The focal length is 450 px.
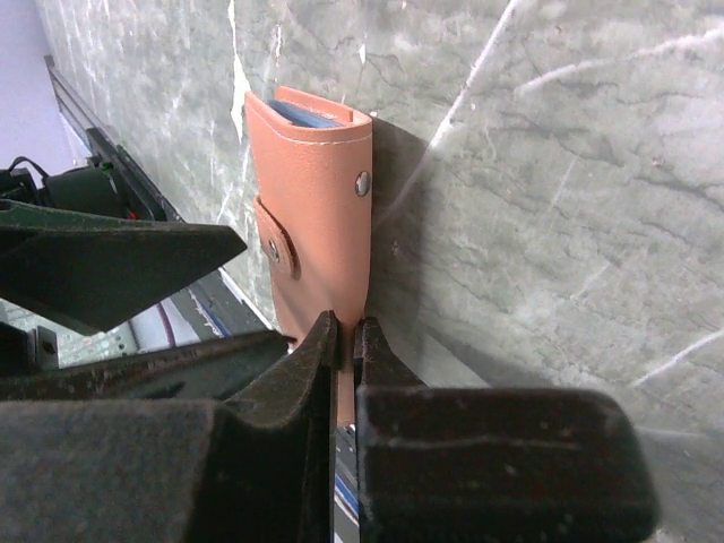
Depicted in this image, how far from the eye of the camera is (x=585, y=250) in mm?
99

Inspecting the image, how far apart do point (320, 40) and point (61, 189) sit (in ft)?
1.145

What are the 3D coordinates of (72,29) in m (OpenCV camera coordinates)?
(-0.280, -0.224, 0.414)

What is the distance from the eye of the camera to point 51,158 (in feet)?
2.088

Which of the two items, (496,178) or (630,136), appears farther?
(496,178)

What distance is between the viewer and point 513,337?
0.123 m

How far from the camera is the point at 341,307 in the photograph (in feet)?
0.471

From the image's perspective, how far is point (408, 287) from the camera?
152 mm

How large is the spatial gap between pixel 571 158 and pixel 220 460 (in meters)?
0.090

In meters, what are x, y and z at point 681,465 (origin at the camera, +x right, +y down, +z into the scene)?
(0.069, 0.044, 0.098)

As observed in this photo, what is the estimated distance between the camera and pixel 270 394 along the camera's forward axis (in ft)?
0.265

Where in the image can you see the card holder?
(317, 204)

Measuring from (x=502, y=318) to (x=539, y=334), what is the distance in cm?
1.1

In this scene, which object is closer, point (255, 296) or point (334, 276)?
point (334, 276)

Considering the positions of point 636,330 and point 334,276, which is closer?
point 636,330

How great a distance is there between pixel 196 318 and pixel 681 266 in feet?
1.203

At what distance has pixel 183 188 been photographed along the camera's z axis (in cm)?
31.0

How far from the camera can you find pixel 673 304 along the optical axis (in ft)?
0.289
